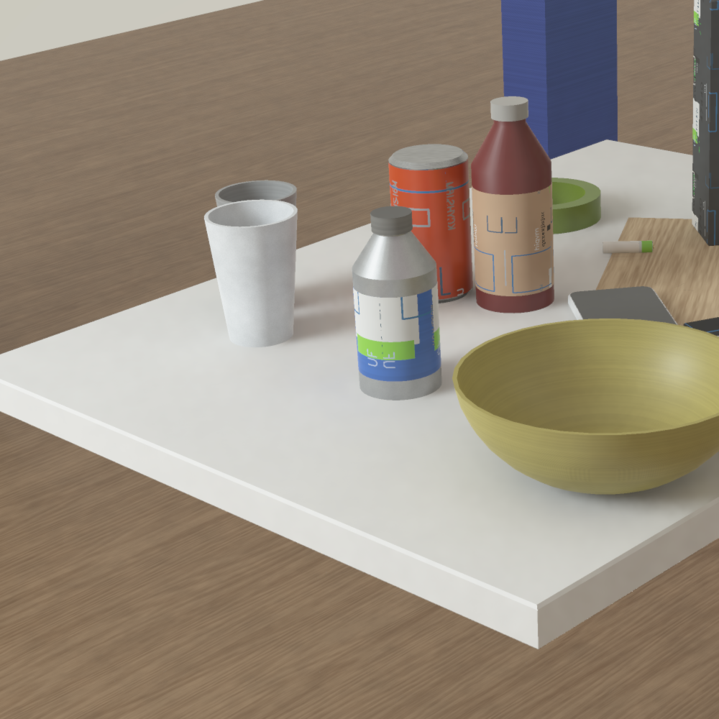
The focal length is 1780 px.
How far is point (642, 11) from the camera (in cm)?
635.8
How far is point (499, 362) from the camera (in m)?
1.230
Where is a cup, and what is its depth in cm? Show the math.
Pixel: (255, 268)
Opposite edges: (250, 200), (250, 346)
Size in pixels = 346 - 200 = 146 px
Actual size ≈ 12.0 cm
Distance from the camera = focal length · actual size / size in pixels = 1780 · 12.0 / 146 = 146.3 cm
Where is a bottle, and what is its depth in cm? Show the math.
Pixel: (396, 310)
Opposite edges: (390, 206), (402, 399)
Size in pixels = √((402 - 390)² + (399 - 206)²) = 193 px
Actual size ≈ 14.2 cm
Distance from the camera = focal length · actual size / size in pixels = 1780 · 14.2 / 193 = 131.0 cm
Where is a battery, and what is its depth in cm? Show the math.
Pixel: (628, 246)
Opposite edges: (602, 246), (653, 246)
Size in pixels = 653 - 602 = 51 px
Actual size ≈ 4.5 cm
Distance from the camera = focal length · actual size / size in pixels = 1780 · 4.5 / 51 = 157.1 cm
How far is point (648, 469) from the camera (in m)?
1.093
